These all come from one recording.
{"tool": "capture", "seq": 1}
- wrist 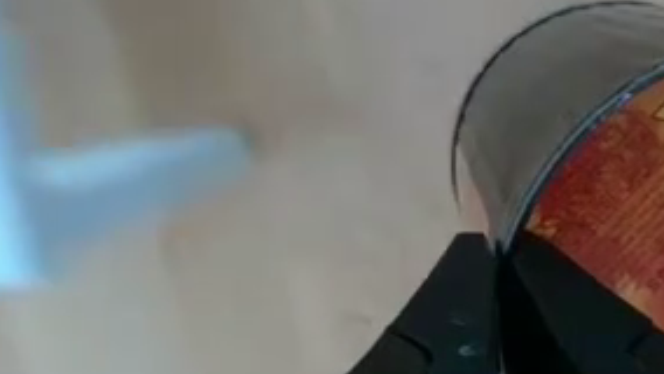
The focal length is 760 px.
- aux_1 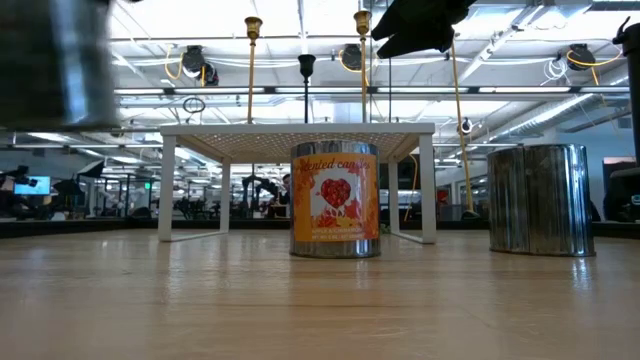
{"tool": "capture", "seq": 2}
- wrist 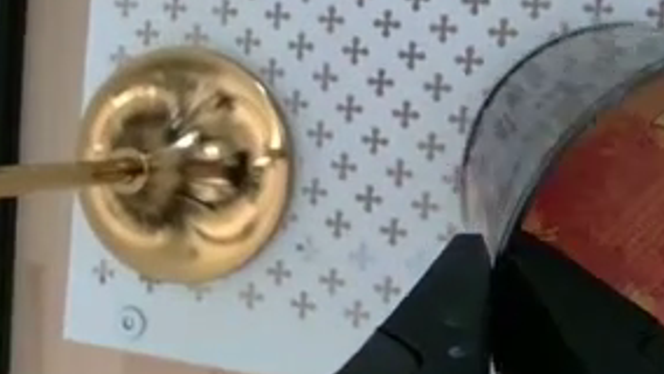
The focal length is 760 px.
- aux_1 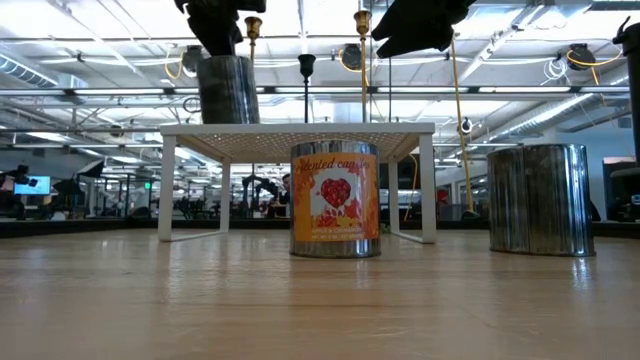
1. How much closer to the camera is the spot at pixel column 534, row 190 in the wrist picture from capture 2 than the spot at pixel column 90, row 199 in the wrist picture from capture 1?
0.134 meters
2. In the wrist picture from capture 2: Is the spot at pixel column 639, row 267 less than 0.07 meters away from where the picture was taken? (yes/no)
no
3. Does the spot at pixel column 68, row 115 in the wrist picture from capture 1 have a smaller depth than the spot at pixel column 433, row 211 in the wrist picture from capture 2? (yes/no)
no
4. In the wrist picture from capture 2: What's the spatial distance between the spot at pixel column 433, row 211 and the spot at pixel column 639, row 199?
0.086 meters
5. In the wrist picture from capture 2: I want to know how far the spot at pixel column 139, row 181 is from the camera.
0.212 meters
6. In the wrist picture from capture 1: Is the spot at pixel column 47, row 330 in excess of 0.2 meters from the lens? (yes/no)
yes
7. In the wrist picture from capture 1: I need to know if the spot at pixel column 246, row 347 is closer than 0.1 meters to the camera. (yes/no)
no
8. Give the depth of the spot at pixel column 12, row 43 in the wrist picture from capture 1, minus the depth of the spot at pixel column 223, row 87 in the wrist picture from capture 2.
0.126 meters
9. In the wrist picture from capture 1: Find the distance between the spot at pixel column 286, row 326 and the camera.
0.330 meters
